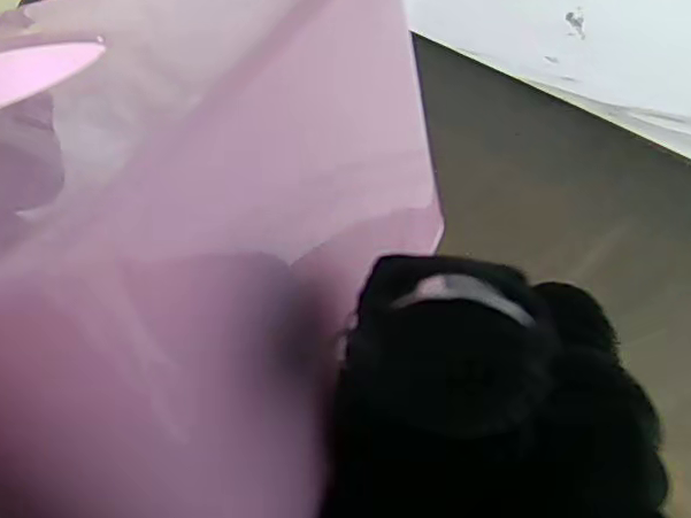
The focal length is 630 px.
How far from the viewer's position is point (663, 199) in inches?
16.72

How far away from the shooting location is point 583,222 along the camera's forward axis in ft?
1.414

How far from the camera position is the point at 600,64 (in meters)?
0.372

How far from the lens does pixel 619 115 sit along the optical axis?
0.426m

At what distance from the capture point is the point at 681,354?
402 mm

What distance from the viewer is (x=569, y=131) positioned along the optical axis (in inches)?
17.61

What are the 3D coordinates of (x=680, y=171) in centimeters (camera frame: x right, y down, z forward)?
(19.5, -5.1, 42.6)

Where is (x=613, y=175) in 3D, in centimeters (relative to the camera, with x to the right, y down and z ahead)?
(16.1, -5.1, 43.4)

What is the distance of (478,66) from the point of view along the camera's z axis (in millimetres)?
476

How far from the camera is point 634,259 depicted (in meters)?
0.420

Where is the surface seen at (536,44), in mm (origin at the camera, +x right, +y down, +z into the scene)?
(104, -121, 394)

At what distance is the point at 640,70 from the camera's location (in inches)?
13.90
